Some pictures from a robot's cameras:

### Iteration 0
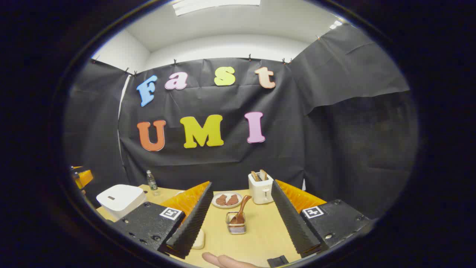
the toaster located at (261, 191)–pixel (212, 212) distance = 0.309 metres.
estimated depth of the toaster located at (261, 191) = 0.594 metres.
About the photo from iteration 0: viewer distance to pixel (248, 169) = 1.029 metres.
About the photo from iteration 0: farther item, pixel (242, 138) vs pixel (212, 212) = Pixel (242, 138).

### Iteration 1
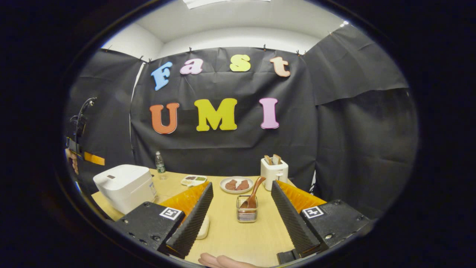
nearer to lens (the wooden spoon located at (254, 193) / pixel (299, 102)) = The wooden spoon located at (254, 193).
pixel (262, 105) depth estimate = 1.007 metres.

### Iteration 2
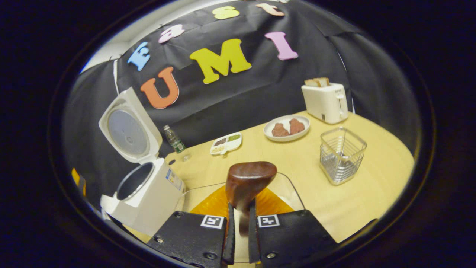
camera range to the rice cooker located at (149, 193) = 0.177 metres.

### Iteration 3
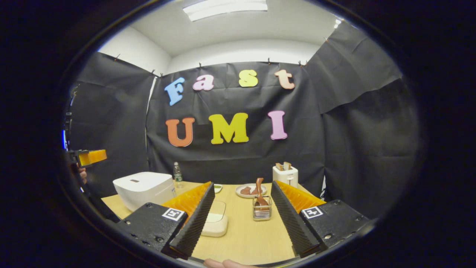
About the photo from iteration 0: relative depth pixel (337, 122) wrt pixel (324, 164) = -0.121 metres.
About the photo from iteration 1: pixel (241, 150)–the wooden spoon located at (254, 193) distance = 0.609 metres.
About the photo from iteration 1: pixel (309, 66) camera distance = 0.963 metres.
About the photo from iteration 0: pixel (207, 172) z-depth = 0.993 metres.
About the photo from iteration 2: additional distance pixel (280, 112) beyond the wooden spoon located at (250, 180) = 0.726 metres.
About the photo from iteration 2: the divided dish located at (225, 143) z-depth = 0.584 metres.
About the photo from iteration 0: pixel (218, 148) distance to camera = 1.015 metres.
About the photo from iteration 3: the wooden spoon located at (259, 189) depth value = 0.482 metres.
